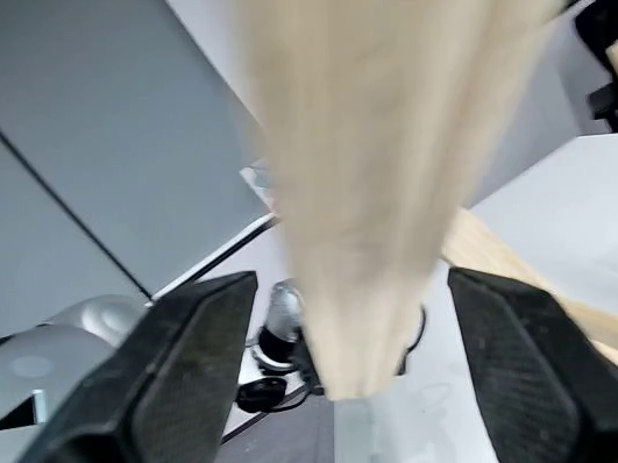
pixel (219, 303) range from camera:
8 centimetres
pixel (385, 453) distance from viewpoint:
36 centimetres
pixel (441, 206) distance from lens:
9 centimetres
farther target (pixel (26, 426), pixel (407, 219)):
pixel (26, 426)
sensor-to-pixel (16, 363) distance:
20 centimetres
